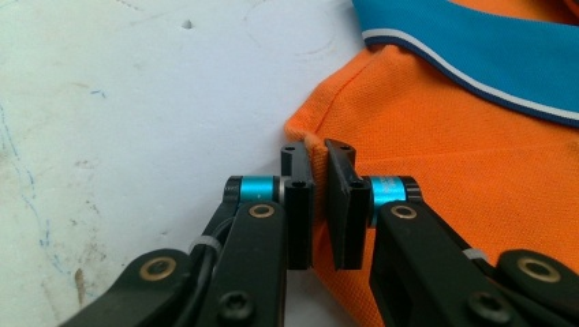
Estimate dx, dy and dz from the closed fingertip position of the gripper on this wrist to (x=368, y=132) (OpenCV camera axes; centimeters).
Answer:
(2.1, -1.4, 0.5)

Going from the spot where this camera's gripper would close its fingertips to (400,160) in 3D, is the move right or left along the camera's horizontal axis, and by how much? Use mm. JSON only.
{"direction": "right", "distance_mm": 31}

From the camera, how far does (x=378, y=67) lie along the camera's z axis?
0.12 m

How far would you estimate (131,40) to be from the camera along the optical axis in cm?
14.6

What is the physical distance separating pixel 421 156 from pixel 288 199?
0.06 meters

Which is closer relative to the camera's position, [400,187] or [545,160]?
[400,187]

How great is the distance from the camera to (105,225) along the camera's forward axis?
0.328 ft

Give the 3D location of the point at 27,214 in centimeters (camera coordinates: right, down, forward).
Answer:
(-8.9, 1.7, 9.9)

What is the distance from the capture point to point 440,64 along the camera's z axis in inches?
5.46

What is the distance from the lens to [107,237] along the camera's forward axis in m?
0.10

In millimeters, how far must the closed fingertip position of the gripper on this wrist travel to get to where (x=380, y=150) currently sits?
25

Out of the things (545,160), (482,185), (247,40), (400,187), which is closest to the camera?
(400,187)

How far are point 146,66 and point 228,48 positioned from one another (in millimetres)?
40

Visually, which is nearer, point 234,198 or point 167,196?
point 234,198

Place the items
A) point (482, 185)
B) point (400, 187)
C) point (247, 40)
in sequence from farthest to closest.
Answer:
point (247, 40)
point (482, 185)
point (400, 187)

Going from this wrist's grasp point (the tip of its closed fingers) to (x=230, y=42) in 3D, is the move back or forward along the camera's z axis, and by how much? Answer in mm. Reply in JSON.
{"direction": "forward", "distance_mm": 40}

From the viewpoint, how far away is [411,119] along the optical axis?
0.12 meters

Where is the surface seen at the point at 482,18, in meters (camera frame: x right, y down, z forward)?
(0.099, -0.075, 0.151)

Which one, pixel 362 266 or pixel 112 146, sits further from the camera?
pixel 112 146

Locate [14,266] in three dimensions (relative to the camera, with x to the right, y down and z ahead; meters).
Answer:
(-0.085, 0.032, 0.091)

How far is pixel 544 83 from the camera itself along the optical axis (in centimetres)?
14.1

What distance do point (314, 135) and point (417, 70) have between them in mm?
63

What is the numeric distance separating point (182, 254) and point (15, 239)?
75 millimetres

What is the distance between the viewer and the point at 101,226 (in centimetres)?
10.0

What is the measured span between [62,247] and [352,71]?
0.409ft

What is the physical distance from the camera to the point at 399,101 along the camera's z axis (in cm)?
12.7

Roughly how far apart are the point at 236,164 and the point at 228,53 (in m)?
0.06
